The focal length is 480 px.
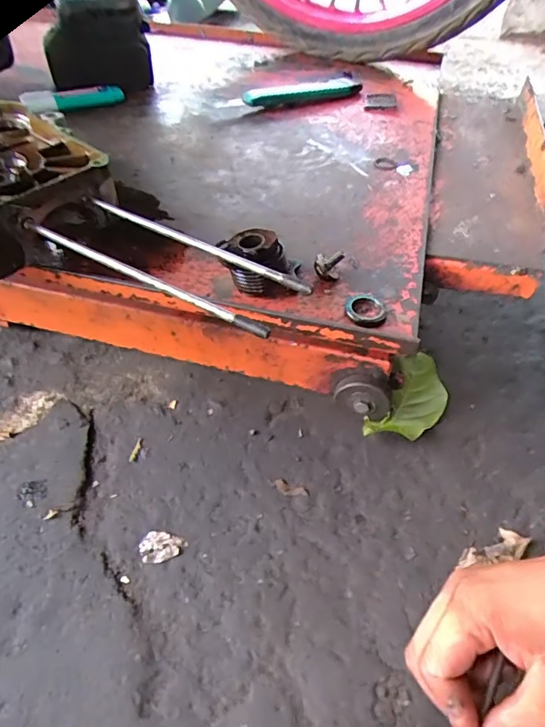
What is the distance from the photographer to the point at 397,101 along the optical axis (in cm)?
56.6

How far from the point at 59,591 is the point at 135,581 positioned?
0.179ft

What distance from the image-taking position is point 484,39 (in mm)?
1274

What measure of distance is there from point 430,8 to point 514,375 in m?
0.45

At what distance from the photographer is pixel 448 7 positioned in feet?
1.85

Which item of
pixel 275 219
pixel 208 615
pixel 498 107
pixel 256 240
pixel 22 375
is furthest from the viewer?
pixel 498 107

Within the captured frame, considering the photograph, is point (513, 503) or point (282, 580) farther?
point (513, 503)

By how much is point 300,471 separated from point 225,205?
23.7 cm

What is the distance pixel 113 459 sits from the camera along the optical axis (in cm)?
43.4

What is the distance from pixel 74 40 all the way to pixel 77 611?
1.854ft

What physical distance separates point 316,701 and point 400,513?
0.15m

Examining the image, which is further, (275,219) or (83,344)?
(83,344)

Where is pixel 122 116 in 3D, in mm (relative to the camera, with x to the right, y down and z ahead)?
(-158, -261, 511)

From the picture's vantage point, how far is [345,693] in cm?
31.5

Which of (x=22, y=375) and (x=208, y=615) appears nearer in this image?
(x=208, y=615)

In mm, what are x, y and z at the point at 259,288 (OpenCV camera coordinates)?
(-9, -50, 319)

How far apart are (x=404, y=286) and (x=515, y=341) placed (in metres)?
0.27

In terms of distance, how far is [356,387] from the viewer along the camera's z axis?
42.5cm

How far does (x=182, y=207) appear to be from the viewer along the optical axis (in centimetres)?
39.0

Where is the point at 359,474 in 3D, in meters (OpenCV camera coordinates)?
(0.078, 0.098, 0.430)

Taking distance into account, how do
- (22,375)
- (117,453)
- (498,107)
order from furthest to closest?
(498,107) → (22,375) → (117,453)

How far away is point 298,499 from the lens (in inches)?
16.15

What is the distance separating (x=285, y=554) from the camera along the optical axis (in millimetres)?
379
